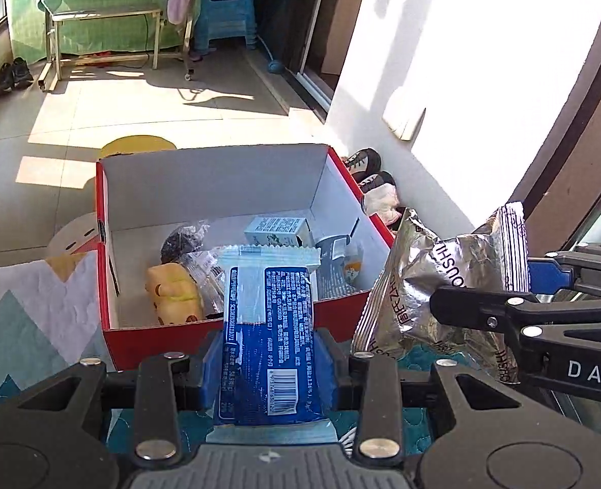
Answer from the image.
Input: Estimate the distance between the camera and the point at (x=386, y=187).
Output: The z-distance from the camera to the point at (x=386, y=187) is 0.938 m.
Input: Tell me the distance from the viewpoint to the point at (x=365, y=234).
Output: The point at (x=365, y=234) appears at a camera distance of 0.416 m.
Input: Where along the depth axis is the point at (x=24, y=180), counting from the camera?
Output: The estimated depth of the point at (x=24, y=180) from the camera is 0.960 m.
Input: Farther one, the point at (x=409, y=309) or the point at (x=101, y=217)?
Output: Depth comparison of the point at (x=409, y=309) and the point at (x=101, y=217): the farther is the point at (x=101, y=217).
